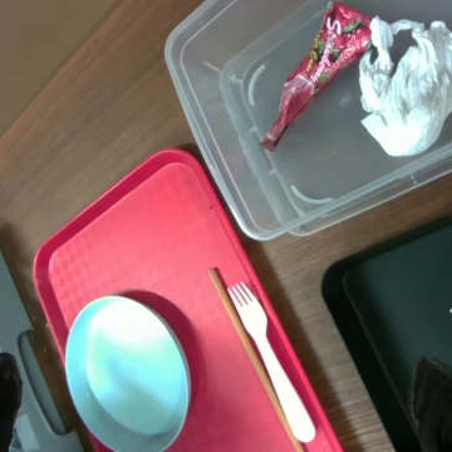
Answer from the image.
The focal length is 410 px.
Input: Say how the jaws should travel, in their own frame, to arrive at the red wrapper.
Output: 104 mm to the right; 67 mm up; 306 mm forward.
Input: Sideways move to line up with the fork, please.
Output: 29 mm to the right.
Input: Would the gripper still be short of the fork after advancing 600 mm in the direction it points? Return a boolean.
Output: False
